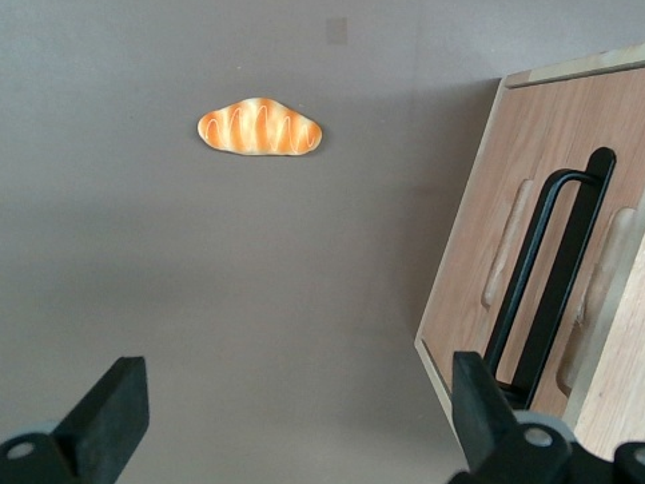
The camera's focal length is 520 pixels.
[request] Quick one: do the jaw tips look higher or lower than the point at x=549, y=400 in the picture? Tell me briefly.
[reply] In the picture, the jaw tips appear higher than the point at x=549, y=400.
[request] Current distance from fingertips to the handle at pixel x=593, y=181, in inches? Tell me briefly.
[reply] Straight-line range from the fingertips to the handle at pixel x=593, y=181: 11.2 in.
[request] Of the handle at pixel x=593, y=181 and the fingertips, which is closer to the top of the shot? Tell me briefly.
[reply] The handle at pixel x=593, y=181 is closer to the top edge than the fingertips.
